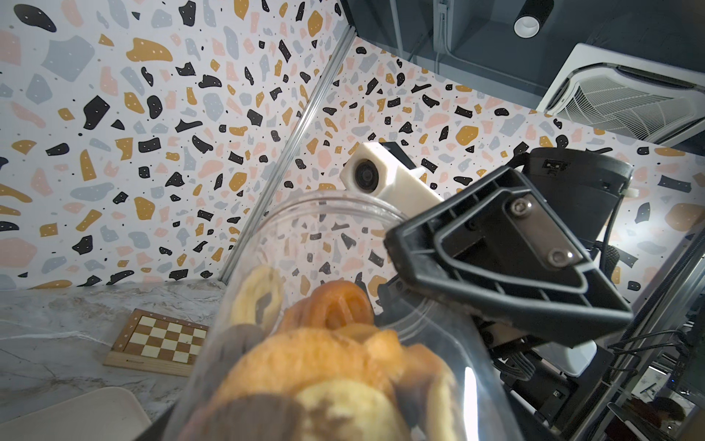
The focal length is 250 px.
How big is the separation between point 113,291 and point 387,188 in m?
0.709

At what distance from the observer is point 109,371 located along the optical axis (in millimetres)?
412

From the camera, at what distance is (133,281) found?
0.648m

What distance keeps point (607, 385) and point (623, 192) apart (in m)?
0.653

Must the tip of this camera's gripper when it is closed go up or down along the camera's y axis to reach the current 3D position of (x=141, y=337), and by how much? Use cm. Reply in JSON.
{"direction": "down", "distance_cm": 14.1}

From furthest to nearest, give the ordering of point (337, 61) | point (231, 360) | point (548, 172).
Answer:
point (337, 61)
point (548, 172)
point (231, 360)

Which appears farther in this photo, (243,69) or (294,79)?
(294,79)

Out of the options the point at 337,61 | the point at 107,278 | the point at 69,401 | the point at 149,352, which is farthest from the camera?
the point at 337,61

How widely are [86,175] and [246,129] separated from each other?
355mm

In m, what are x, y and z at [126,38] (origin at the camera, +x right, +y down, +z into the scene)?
(-0.392, -0.317, 0.436)

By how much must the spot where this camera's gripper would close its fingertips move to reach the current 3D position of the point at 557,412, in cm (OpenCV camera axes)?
(29.4, 18.9, 25.0)

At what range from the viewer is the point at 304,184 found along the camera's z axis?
0.859 metres

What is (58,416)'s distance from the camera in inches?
12.90

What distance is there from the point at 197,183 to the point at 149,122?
0.173 meters

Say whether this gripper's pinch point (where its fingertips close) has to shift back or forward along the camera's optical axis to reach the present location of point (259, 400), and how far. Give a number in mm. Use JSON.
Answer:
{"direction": "back", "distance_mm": 36}

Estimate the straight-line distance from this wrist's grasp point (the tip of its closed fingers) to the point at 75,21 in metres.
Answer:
0.627

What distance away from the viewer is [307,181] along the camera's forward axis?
0.858 metres

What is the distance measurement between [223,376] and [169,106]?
653mm

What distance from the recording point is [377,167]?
0.536 ft

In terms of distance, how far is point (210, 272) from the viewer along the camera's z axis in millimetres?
849

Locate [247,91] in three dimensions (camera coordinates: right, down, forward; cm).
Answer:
(-26.8, -34.4, 65.6)

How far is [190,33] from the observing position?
0.504 metres

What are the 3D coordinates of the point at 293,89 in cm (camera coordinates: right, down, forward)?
(-17.0, -40.6, 76.4)

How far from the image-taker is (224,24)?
54.4cm

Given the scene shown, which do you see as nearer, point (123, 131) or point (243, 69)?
point (123, 131)

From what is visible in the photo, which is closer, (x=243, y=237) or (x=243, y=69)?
(x=243, y=69)

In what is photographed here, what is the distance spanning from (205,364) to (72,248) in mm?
693
